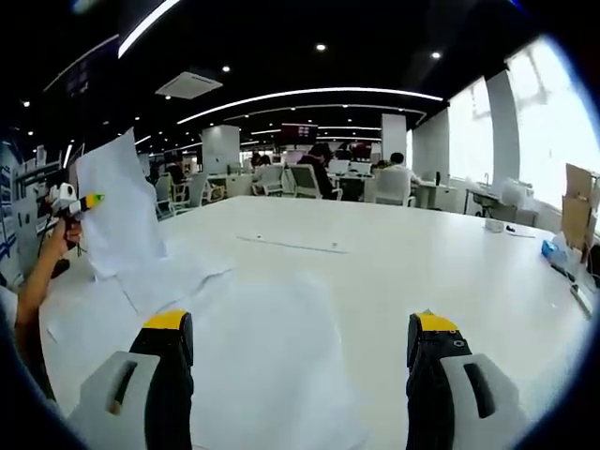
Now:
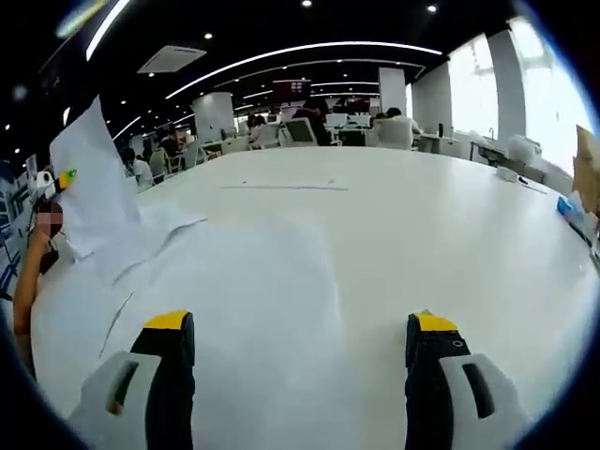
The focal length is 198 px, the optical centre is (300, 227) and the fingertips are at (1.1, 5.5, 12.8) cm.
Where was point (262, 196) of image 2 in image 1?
[279, 254]
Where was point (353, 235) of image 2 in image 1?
[354, 295]
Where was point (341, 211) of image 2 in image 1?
[345, 274]
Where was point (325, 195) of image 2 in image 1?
[331, 258]
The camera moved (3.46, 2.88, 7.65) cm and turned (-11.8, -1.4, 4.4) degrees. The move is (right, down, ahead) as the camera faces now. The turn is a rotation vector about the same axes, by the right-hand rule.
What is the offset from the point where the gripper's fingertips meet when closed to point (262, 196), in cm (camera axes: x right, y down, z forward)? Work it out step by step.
In image 1: (279, 254)
Lens distortion: small
Without the rotation = (279, 254) rotated by (11.8, 1.4, -4.4) degrees = (285, 214)
Disparity in x = 285 − 262 = 23 px
Pixels from centre = 285 − 300 = -15 px
Depth = (focal length × move right − pixels from centre × move ahead) ÷ disparity = (198 × 3.46 − (-15) × 7.65) ÷ 23 = (685.08 − (-114.75)) ÷ 23 = 799.83 ÷ 23 = 34.8 cm
Right of the camera ≈ -6.7 cm
Down from the camera ≈ -5.6 cm
Offset = (right, down, depth) − fingertips = (-6.7, -5.6, 34.8) − (1.1, 5.5, 12.8) = (-7.8, -11.1, 22.0) cm
Between the fingers? no
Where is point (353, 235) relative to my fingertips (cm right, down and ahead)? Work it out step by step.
In image 1: (354, 295)
Lens distortion: too large to triangulate
Depth by eye ≈ 21.4 cm
Right of the camera ≈ 6.0 cm
Down from the camera ≈ 0.9 cm
Offset = (right, down, depth) − fingertips = (6.0, 0.9, 21.4) − (1.1, 5.5, 12.8) = (4.9, -4.6, 8.6) cm
Between the fingers? no
